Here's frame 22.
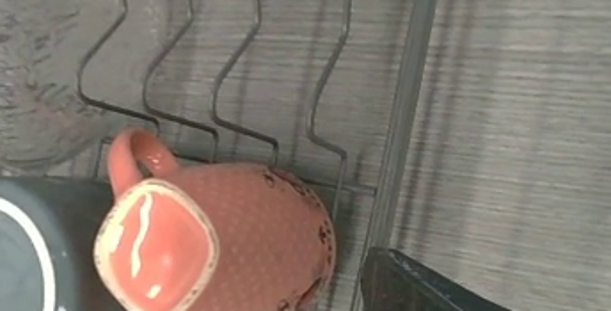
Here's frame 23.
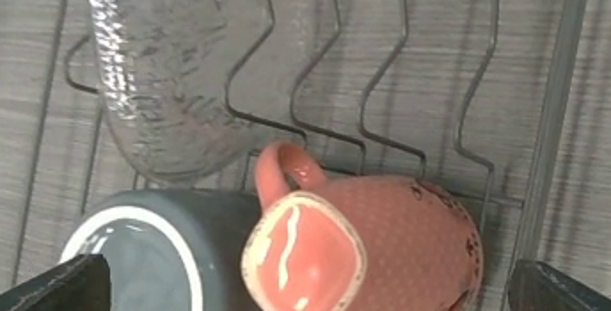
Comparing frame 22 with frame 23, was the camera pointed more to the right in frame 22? Yes.
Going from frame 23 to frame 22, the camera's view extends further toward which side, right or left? Right.
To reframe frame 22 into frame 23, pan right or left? Left.
